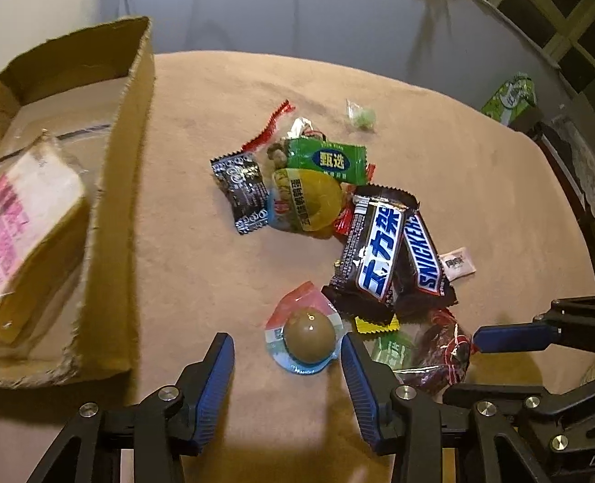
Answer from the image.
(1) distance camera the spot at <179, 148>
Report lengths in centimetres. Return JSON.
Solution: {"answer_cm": 17.0}
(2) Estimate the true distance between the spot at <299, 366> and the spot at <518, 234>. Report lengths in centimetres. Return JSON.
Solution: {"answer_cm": 26.6}
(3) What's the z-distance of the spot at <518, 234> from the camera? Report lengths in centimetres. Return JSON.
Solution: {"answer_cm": 23.2}
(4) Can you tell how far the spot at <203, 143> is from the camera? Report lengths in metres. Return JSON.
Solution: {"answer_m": 0.176}
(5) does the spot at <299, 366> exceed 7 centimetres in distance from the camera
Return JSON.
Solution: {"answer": true}
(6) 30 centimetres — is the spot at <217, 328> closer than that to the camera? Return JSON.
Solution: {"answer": true}
